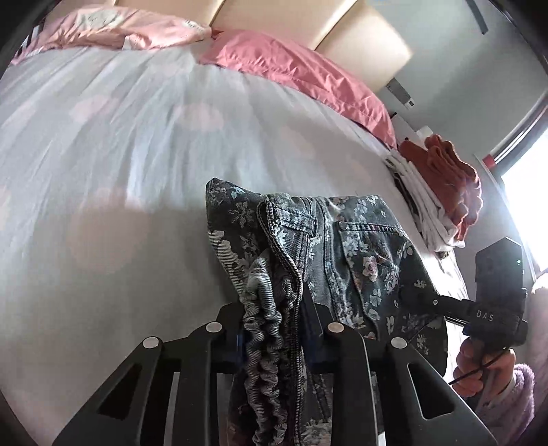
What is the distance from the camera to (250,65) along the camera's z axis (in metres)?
0.406

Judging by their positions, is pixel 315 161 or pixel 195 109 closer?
pixel 195 109

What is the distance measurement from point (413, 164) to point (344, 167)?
240mm

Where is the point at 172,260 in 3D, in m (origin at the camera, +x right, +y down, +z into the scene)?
(-0.071, 0.017, 0.135)

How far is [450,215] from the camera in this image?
35.4cm

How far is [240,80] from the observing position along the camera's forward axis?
1.161 ft

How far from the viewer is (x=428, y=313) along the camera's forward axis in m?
0.163

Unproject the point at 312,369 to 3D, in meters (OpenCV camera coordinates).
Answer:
(0.014, 0.048, 0.064)

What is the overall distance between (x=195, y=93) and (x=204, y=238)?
0.817ft

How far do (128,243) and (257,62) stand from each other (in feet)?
1.760

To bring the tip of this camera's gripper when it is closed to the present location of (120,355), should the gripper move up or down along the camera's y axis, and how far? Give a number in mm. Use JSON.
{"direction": "down", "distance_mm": 38}

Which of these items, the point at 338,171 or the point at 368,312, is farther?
the point at 338,171

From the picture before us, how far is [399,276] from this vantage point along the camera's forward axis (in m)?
0.178

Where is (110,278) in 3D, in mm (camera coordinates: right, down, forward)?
(-108, 28, 106)

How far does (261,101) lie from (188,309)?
0.365 meters

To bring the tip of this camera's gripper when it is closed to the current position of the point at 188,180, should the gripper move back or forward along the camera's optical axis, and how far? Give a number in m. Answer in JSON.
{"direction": "forward", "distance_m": 0.046}

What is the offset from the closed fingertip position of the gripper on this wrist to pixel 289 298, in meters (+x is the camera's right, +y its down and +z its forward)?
(0.007, -0.006, -0.039)

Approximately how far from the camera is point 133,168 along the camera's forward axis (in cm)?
15.2

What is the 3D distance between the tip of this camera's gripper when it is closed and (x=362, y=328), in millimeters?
83

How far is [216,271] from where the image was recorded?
148 millimetres

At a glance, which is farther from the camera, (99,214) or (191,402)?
(99,214)

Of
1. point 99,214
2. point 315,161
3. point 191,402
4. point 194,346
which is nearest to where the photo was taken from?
point 191,402

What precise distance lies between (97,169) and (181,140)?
9.5 centimetres

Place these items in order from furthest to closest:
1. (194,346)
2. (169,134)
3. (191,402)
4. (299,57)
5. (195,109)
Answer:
(299,57) → (195,109) → (169,134) → (194,346) → (191,402)

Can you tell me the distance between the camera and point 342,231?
0.580 feet

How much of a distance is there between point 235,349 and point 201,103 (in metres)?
0.306

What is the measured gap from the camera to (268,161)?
9.64 inches
